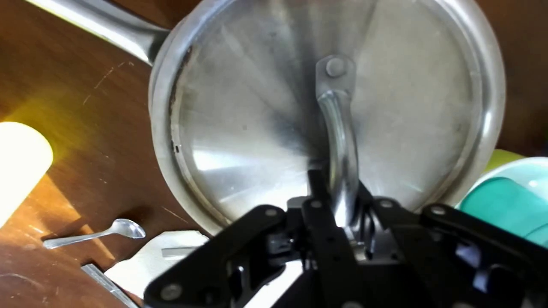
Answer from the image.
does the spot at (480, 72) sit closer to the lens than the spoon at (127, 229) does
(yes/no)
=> yes
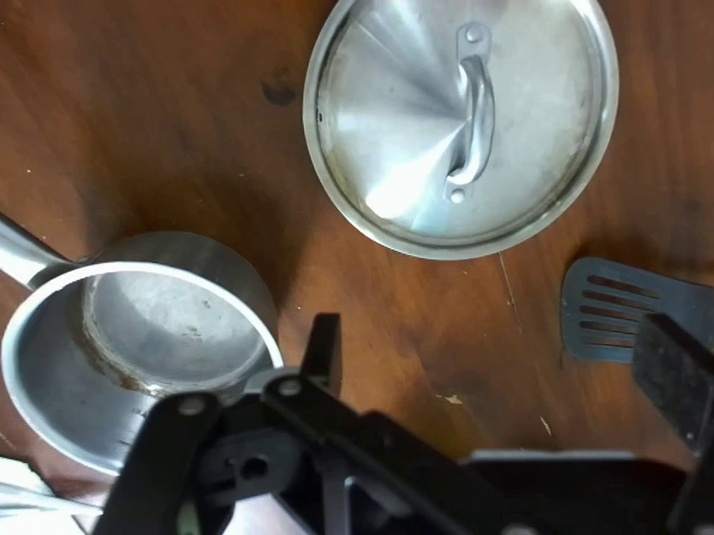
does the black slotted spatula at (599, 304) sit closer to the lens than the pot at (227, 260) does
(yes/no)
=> no
